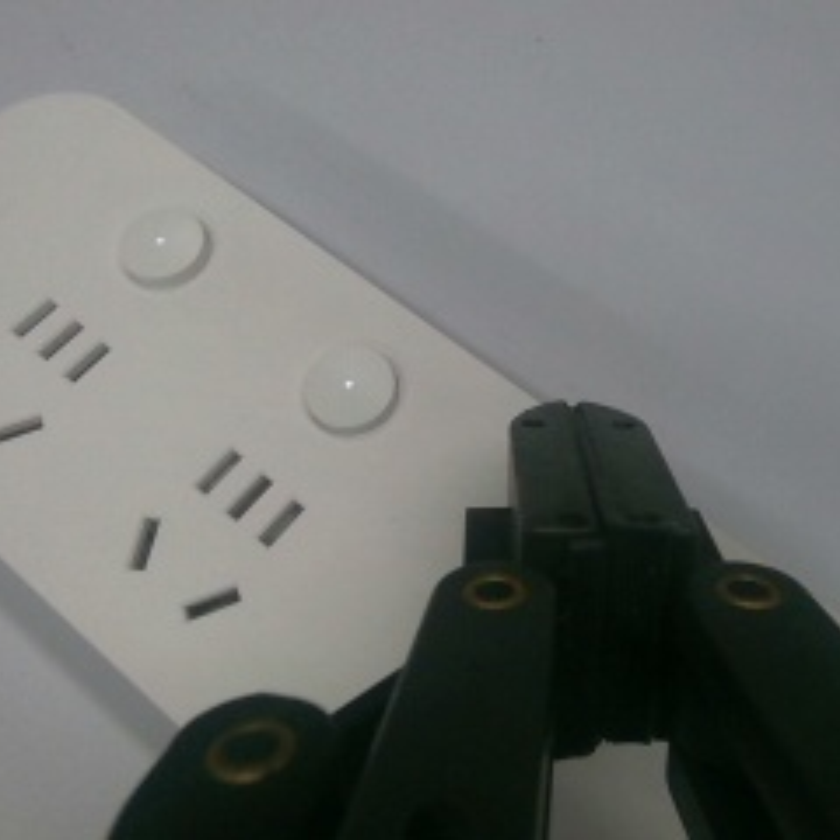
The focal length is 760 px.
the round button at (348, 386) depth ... 0.116m
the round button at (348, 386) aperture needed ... 0.014m
